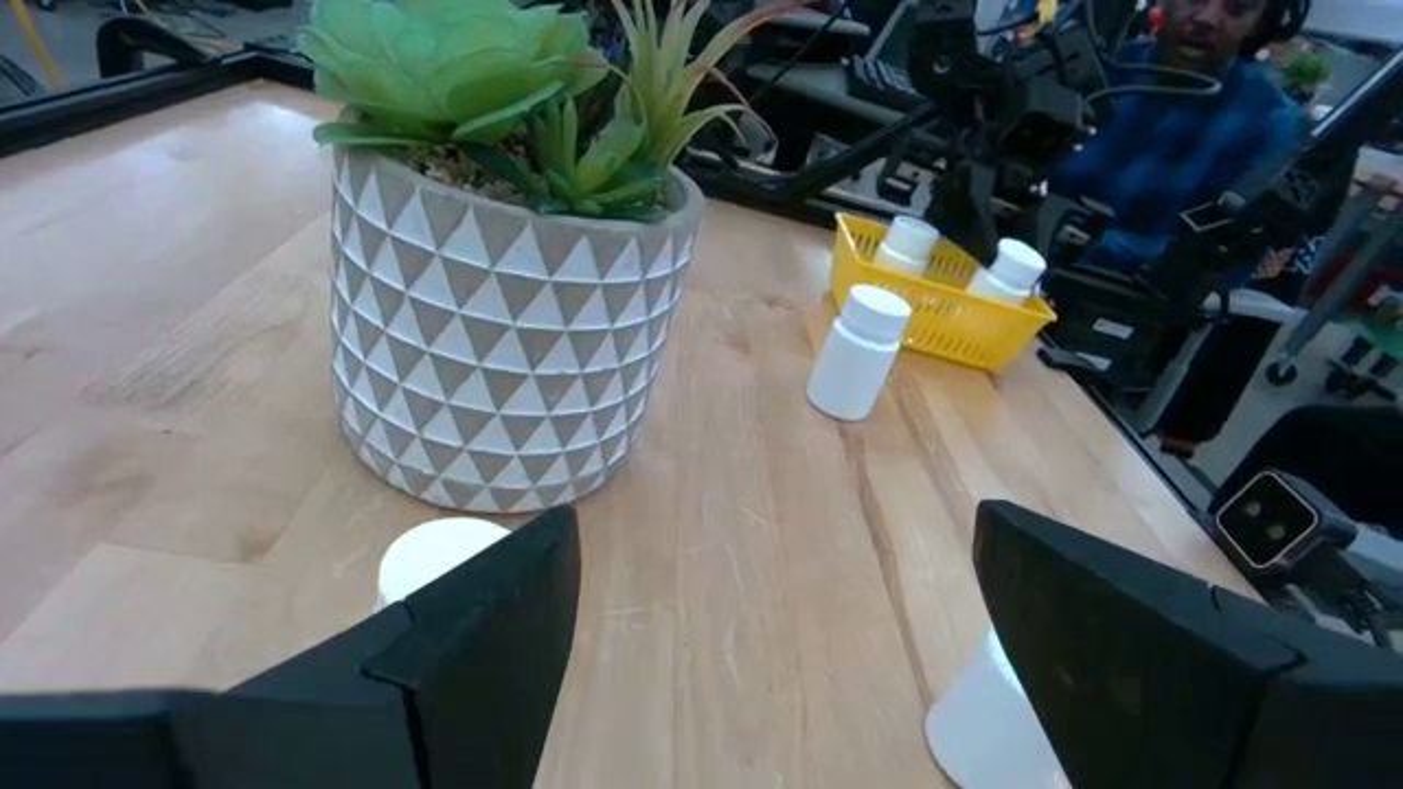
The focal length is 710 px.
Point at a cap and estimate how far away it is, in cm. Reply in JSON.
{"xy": [873, 307], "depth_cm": 38.4}
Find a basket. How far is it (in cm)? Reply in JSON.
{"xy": [972, 329], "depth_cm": 50.2}
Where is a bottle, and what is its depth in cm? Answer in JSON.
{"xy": [860, 351], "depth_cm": 39.3}
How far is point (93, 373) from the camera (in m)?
0.278
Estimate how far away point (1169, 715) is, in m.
0.068
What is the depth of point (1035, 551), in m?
0.089
